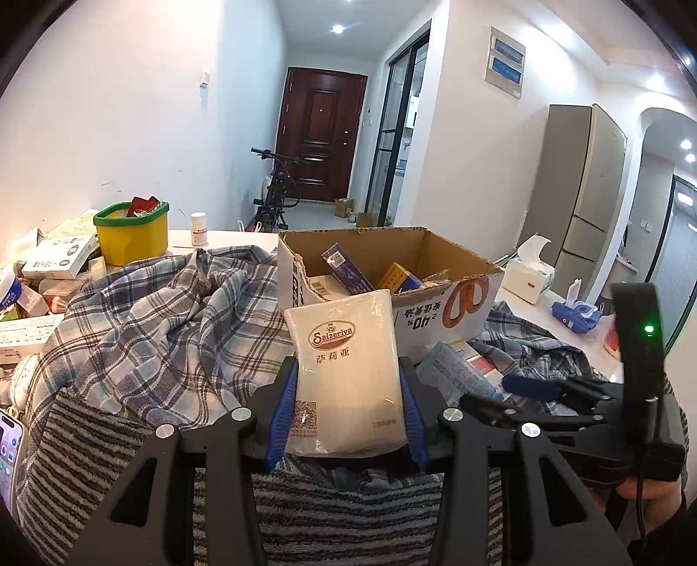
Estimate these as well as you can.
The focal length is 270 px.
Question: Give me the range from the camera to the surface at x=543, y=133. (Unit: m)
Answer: 1.314 m

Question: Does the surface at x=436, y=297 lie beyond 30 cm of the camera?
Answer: no

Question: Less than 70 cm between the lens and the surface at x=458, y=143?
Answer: no

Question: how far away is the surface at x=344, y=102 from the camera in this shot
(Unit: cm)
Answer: 326.3 cm

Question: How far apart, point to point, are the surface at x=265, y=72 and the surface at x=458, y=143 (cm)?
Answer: 197.7 cm

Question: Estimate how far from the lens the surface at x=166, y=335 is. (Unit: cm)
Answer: 20.9 cm

